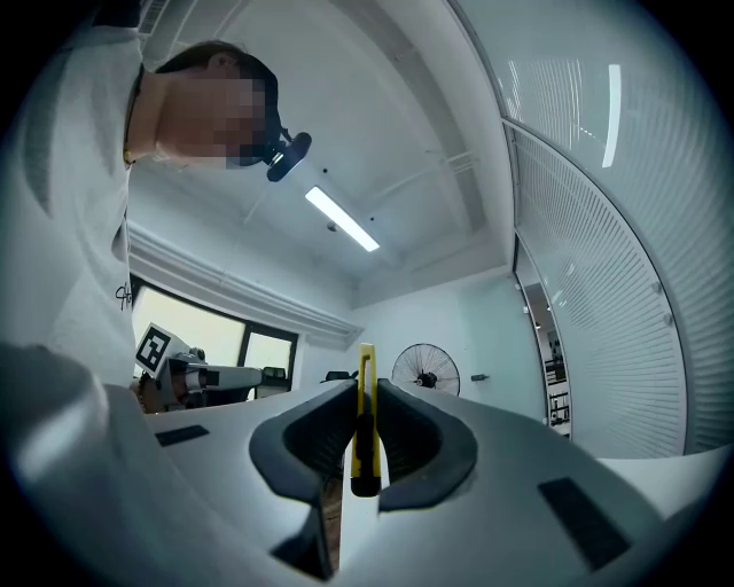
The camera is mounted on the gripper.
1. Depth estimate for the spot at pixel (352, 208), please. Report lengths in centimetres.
239.4 cm from the camera.
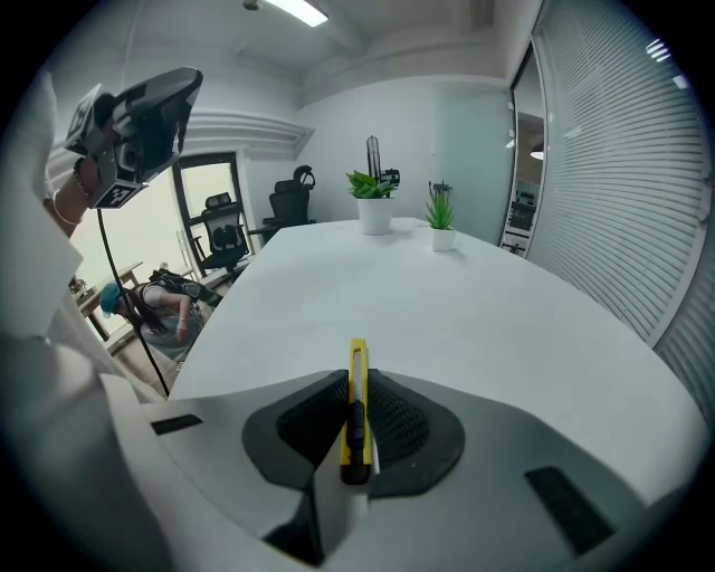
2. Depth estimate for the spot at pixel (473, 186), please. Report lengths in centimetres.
157.1 cm from the camera.
